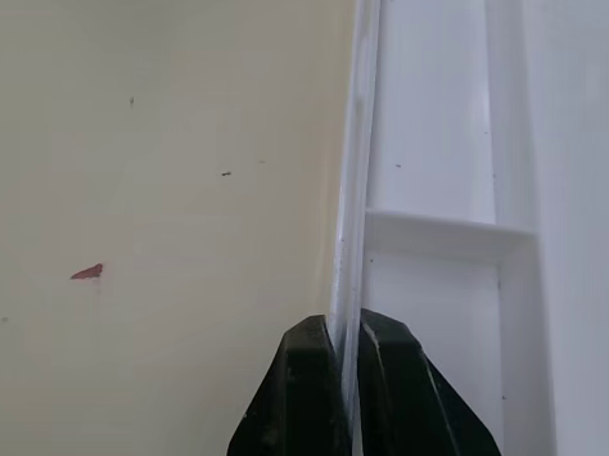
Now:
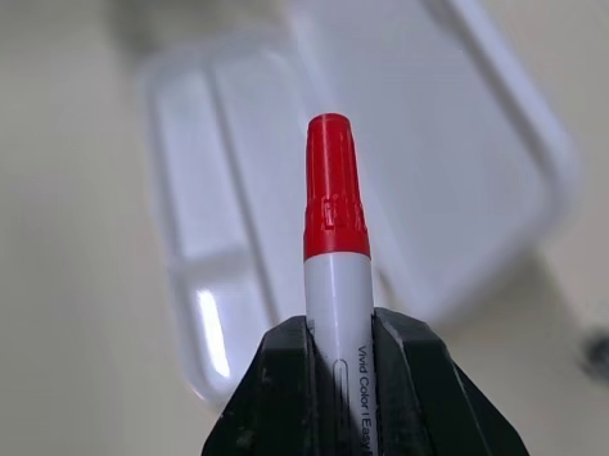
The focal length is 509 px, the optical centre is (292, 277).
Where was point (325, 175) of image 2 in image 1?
moved
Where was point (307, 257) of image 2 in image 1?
moved
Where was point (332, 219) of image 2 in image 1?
moved
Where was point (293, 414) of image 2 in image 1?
on the gripper
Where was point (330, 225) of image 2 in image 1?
moved
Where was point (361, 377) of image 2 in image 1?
moved
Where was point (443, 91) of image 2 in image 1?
out of view
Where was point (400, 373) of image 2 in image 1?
on the gripper
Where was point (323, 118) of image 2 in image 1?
moved
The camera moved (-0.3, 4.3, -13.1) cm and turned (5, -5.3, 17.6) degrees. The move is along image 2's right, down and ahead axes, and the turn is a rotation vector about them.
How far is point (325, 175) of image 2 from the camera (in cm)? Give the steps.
Match in image 1: it moved, so can't triangulate
Depth ~ 10.5 cm
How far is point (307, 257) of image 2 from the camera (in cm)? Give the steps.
Match in image 1: it moved, so can't triangulate
Depth ~ 10.0 cm
